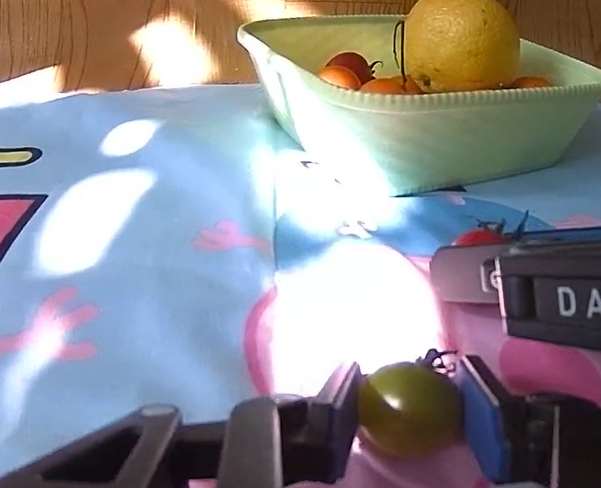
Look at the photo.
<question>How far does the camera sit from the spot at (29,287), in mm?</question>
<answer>206 millimetres.</answer>
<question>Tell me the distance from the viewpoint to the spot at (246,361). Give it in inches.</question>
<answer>7.0 inches.</answer>
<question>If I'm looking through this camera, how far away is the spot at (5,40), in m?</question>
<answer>0.407 metres.</answer>
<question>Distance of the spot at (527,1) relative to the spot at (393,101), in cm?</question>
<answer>26.7 centimetres.</answer>
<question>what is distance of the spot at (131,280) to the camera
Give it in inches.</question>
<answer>8.3 inches.</answer>
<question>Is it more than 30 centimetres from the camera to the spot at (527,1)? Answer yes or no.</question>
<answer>Yes.</answer>
